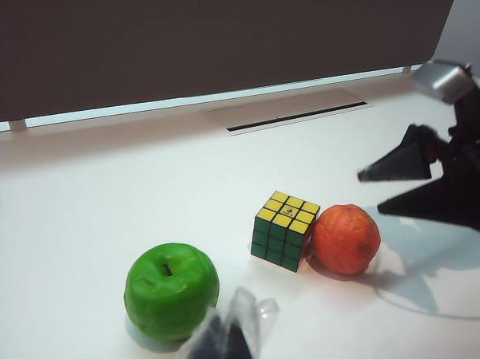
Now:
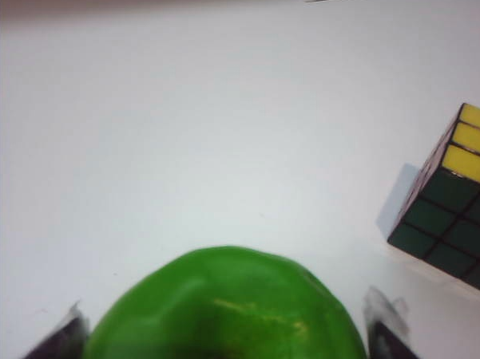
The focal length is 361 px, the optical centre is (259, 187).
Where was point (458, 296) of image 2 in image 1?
[278, 272]
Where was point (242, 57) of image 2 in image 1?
[188, 171]
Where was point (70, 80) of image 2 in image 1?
[96, 189]
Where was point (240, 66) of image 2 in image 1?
[187, 176]
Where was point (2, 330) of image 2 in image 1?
[81, 293]
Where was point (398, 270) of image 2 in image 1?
[253, 264]
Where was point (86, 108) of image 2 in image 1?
[106, 203]
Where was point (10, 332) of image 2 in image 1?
[84, 293]
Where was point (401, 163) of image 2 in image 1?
hidden
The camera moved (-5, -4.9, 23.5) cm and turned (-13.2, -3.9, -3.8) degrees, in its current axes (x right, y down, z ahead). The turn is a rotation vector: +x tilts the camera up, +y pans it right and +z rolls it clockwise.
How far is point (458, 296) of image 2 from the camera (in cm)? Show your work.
Same point in image 1: (278, 272)
Lens distortion: small
Corrected for the turn = (278, 272) rotated by (13.2, 3.9, 3.8) degrees = (299, 189)
Parallax in x = 299 - 458 = -159 px
Pixels from centre = 299 - 259 = 40 px
Depth = (focal length * move right - pixels from centre * move ahead) / parallax = (361 * (-5) - 40 * 23.5) / (-159) = (-1805 - 940) / (-159) = -2745 / (-159) = 17.3 cm
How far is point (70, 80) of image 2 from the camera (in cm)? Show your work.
Same point in image 1: (96, 189)
Lens distortion: small
Corrected for the turn = (96, 189) rotated by (13.2, 3.9, 3.8) degrees = (124, 95)
Parallax in x = 124 - 70 = 54 px
Pixels from centre = 124 - 259 = -135 px
Depth = (focal length * move right - pixels from centre * move ahead) / parallax = (361 * (-5) - (-135) * 23.5) / 54 = (-1805 - (-3172.5)) / 54 = 1367.5 / 54 = 25.3 cm
